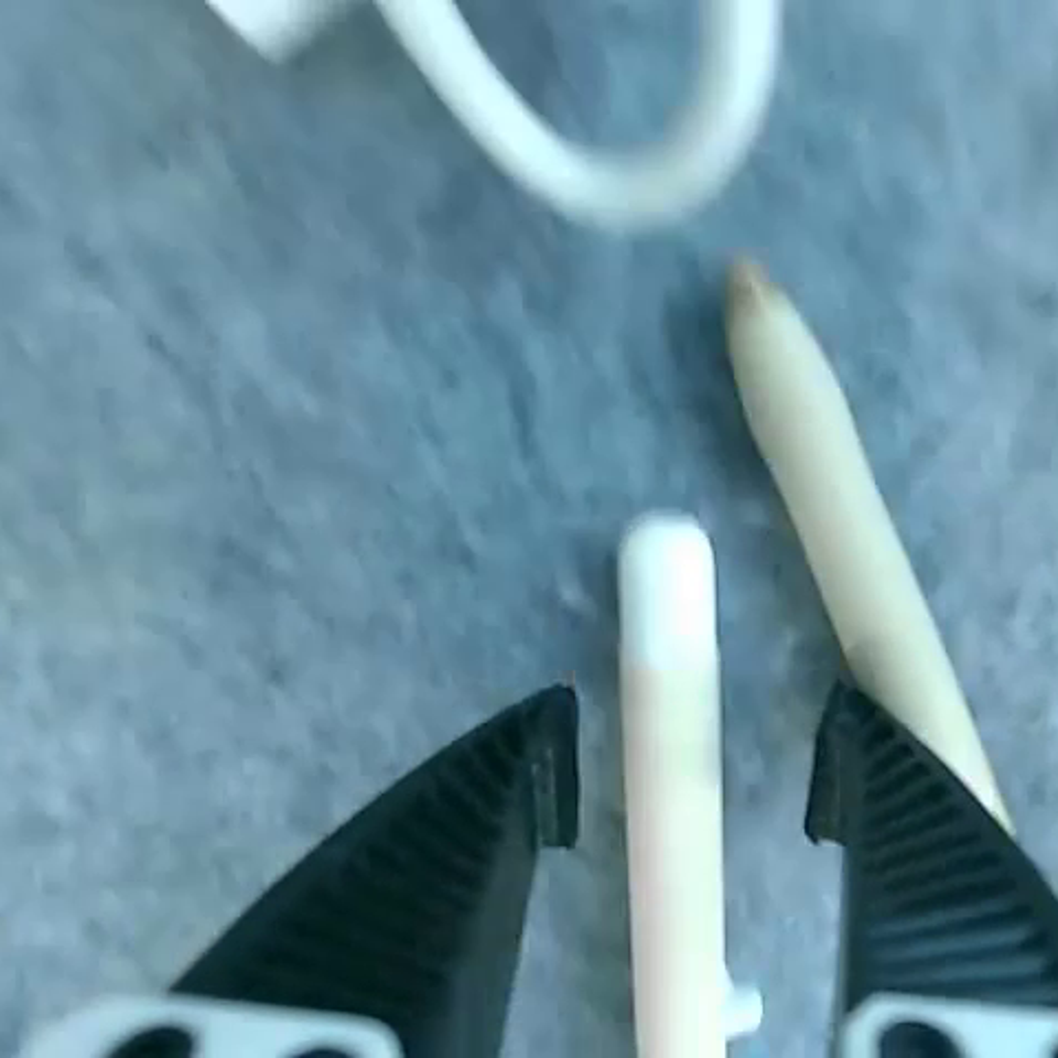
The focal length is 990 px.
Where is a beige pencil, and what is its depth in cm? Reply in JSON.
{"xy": [849, 532], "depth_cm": 11.5}
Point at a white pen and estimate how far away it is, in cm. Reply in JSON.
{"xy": [671, 664], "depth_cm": 11.6}
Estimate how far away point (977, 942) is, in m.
0.085
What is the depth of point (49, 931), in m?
0.134
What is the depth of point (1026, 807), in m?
0.128
